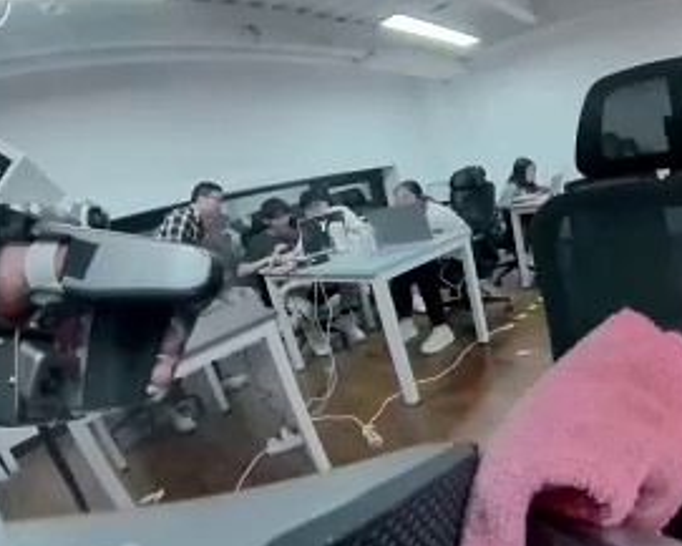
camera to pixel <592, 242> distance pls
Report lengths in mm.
493 mm.
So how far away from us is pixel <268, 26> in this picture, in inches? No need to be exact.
128 in.
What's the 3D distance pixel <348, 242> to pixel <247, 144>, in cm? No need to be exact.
186 cm.
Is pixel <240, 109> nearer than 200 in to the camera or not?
Yes.
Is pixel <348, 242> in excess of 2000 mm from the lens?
Yes.
